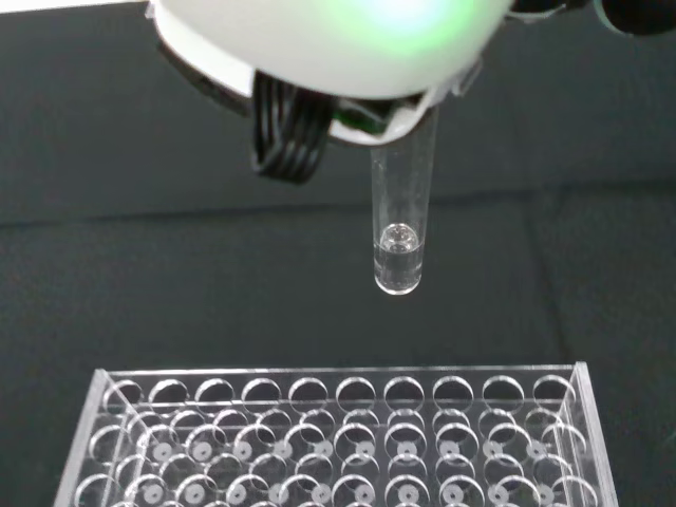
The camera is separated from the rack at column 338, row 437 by 38 centimeters.
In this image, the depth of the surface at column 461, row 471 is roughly 36 centimeters.
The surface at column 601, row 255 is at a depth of 45 centimeters.
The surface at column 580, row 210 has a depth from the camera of 48 centimeters.
